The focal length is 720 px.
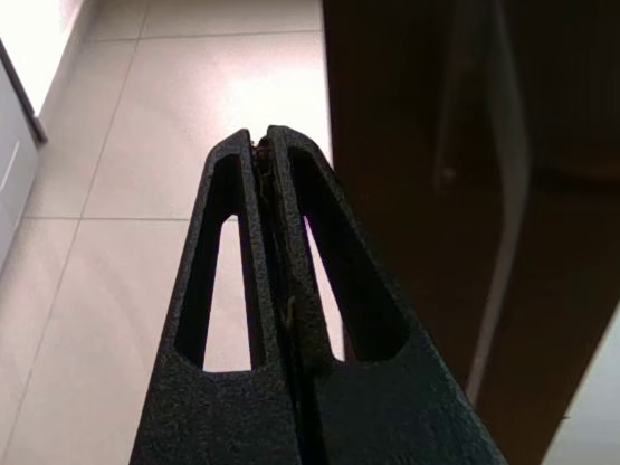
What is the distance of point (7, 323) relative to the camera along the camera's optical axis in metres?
1.35

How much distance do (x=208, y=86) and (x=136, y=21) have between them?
33.7 centimetres

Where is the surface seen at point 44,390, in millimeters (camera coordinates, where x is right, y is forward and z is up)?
(-487, 1274, -286)

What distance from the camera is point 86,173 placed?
1558 mm

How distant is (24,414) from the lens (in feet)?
4.11

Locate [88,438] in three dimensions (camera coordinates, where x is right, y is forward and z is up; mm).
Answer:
(-385, 1222, -351)

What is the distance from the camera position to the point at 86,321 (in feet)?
4.43

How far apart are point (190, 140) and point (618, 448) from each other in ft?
3.23

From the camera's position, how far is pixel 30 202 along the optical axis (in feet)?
4.99

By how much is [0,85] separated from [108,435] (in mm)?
696

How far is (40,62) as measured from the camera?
1.60 metres

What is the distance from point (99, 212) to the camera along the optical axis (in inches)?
58.81

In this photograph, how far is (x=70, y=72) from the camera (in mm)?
1751

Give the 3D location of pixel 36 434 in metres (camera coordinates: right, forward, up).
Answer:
(-0.483, 1.231, -0.351)

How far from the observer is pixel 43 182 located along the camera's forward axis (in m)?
1.55
